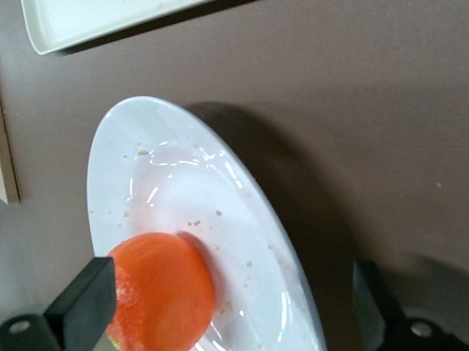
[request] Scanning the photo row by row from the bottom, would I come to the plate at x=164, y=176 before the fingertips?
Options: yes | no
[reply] no
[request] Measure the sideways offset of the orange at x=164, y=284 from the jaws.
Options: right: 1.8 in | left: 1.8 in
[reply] left: 1.8 in
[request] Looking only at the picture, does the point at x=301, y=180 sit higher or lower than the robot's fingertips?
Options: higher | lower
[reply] higher
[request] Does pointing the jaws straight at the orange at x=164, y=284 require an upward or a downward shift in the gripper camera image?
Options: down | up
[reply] down
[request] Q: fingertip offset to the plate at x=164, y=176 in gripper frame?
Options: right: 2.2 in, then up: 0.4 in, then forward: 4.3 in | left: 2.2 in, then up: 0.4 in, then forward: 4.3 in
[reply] left: 2.2 in, then up: 0.4 in, then forward: 4.3 in
